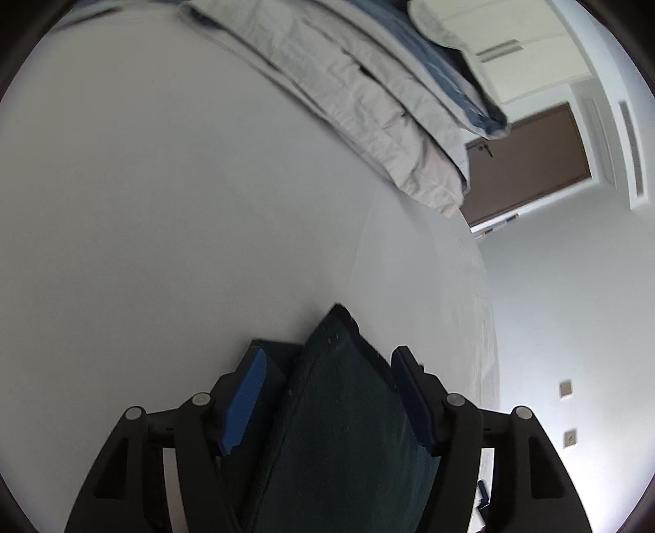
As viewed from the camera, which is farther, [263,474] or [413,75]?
[413,75]

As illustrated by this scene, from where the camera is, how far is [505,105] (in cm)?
140.9

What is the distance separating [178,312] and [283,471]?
126mm

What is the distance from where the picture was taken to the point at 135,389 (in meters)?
0.105

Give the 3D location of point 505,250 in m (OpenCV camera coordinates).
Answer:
(1.803, -0.338, 2.084)

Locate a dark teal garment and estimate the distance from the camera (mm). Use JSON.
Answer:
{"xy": [335, 410], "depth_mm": 186}

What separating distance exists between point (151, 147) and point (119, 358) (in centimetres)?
16.5

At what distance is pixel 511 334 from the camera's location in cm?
150.7

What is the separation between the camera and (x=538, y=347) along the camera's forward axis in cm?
125.7

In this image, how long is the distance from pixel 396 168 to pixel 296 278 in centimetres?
32.9

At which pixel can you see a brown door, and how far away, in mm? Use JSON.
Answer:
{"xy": [528, 163], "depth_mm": 1796}

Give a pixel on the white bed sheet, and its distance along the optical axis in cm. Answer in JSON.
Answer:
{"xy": [164, 225], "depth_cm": 14.8}

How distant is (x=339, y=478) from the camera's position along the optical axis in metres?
0.161

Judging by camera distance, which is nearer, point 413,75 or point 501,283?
point 413,75

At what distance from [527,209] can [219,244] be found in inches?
125.82

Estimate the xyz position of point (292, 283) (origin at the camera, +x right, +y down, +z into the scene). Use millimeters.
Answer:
(-31, 0, 220)

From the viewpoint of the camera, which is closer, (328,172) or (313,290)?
(313,290)

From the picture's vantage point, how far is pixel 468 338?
0.566 meters

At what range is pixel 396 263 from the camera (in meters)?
0.376

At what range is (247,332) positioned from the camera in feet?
0.573
